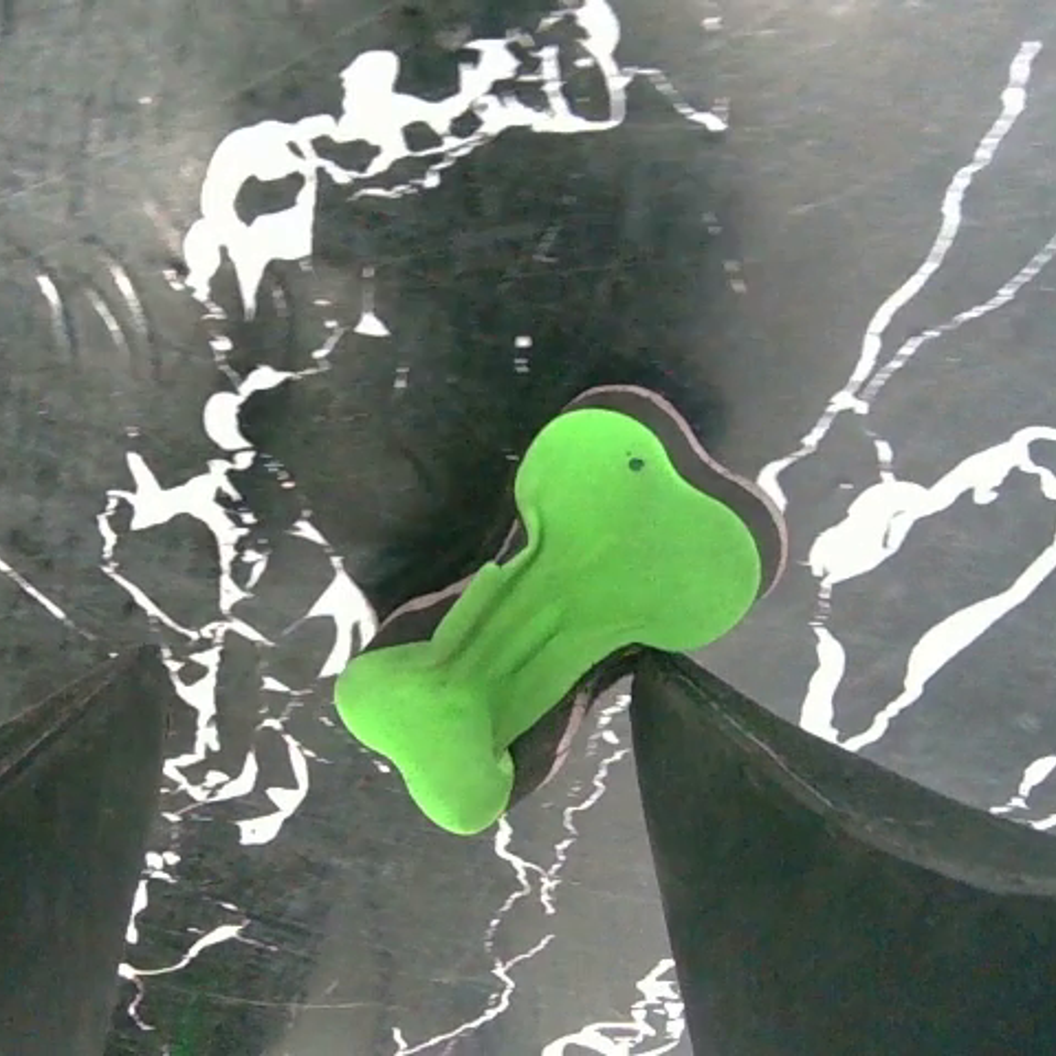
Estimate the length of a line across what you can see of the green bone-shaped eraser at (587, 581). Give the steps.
Physical span ≈ 6.7 cm
Edges: (403, 779), (708, 453)
Apparent span = √((708 − 403)² + (779 − 453)²) = 446 px
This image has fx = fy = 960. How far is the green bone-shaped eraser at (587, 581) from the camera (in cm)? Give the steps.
Distance from the camera = focal length × physical span ÷ apparent span = 960 × 6.7 ÷ 446 = 14.4 cm
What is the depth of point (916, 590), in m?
0.158
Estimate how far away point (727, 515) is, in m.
0.130
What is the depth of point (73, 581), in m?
0.172
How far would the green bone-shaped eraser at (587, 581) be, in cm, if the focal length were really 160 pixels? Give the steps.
Distance from the camera = focal length × physical span ÷ apparent span = 160 × 6.7 ÷ 446 = 2.4 cm
